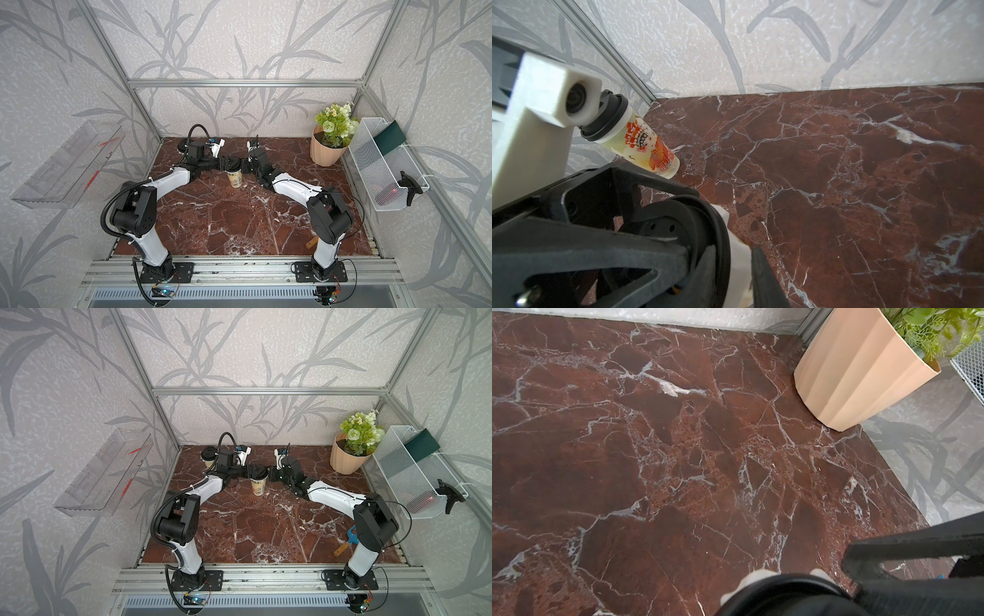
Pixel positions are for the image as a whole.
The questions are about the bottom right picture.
[request] how far away is the spot at (901, 379) from the camera in this shot
Tell me briefly.
[reply] About 43.5 cm from the camera.
[request] Tell me the distance from the viewpoint to the spot at (693, 584). Tell me briefly.
[reply] 26.1 cm from the camera.
[request] The spot at (980, 379) and the spot at (631, 539): which one is nearer to the camera? Tell me briefly.
[reply] The closer one is the spot at (631, 539).
